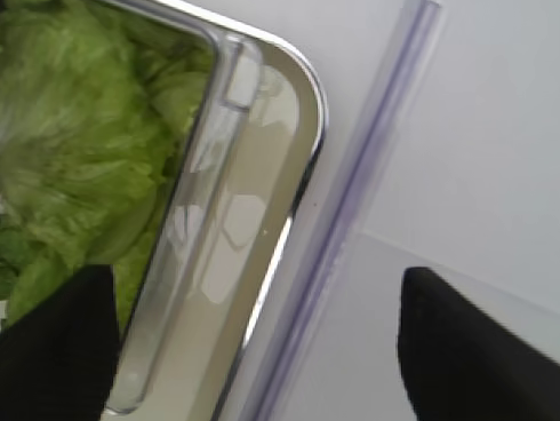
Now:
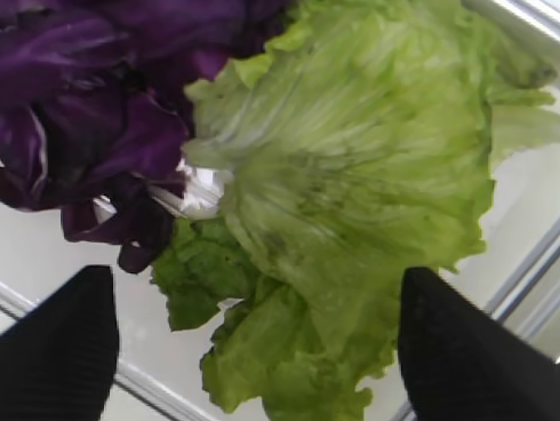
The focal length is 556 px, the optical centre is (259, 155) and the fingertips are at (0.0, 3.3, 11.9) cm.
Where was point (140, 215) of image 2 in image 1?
out of view
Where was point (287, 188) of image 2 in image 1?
[29, 169]
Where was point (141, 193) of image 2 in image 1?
out of view
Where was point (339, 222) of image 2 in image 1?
[67, 186]
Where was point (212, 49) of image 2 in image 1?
out of view
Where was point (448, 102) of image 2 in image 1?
[115, 79]
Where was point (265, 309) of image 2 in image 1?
[34, 265]
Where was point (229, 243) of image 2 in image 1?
[18, 226]
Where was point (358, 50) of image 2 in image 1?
[45, 55]
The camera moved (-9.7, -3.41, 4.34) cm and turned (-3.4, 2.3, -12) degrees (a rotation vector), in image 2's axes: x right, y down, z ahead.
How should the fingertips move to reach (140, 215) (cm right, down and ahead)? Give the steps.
Match in image 1: out of view, so can't triangulate
Depth ≈ 18.1 cm
Right of the camera = (x - centre x) · depth / focal length = (140 - 259) · 18.1 / 556 = -3.9 cm
Down from the camera = (y - centre y) · depth / focal length = (215 - 155) · 18.1 / 556 = 2.0 cm
Offset = (right, down, depth) - fingertips = (-3.9, 2.0, 18.1) - (0.0, 3.3, 11.9) = (-3.9, -1.3, 6.2) cm
Between the fingers? no
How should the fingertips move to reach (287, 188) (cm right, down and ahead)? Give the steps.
Match in image 1: (29, 169)
Lens distortion: small
Without the rotation = (29, 169) rotated by (3.4, -2.3, 12) degrees = (8, 85)
Shift in x = 8 - 287 = -279 px
Pixels from centre = 8 - 259 = -251 px
Depth = (focal length · move right - pixels from centre · move ahead) / shift = (556 · (-9.7) - (-251) · 4.34) / (-279) = (-5393.2 - (-1089.34)) / (-279) = -4303.86 / (-279) = 15.4 cm
Right of the camera = (x - centre x) · depth / focal length = (287 - 259) · 15.4 / 556 = 0.8 cm
Down from the camera = (y - centre y) · depth / focal length = (188 - 155) · 15.4 / 556 = 0.9 cm
Offset = (right, down, depth) - fingertips = (0.8, 0.9, 15.4) - (0.0, 3.3, 11.9) = (0.8, -2.4, 3.5) cm
Between the fingers? no
